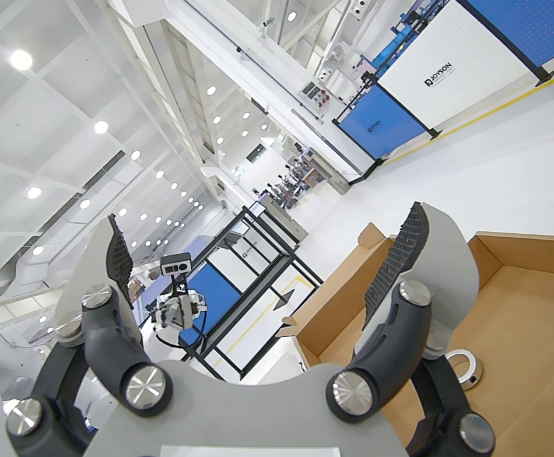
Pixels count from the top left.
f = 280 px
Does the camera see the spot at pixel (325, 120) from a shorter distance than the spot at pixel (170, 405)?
nope
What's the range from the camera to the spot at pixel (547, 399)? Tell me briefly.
The spot at pixel (547, 399) sits about 0.22 metres away.
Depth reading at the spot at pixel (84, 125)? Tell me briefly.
Depth: 3.86 metres.
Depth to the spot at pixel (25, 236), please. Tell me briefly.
That's 4.51 metres.
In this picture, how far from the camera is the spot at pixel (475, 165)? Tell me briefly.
Estimated at 2.30 metres.
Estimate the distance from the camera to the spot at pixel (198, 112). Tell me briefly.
The camera is 5.34 metres from the spot at pixel (198, 112).
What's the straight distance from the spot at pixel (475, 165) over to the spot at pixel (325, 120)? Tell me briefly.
The distance is about 1.80 metres.
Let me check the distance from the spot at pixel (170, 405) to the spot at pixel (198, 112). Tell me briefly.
approx 5.94 metres
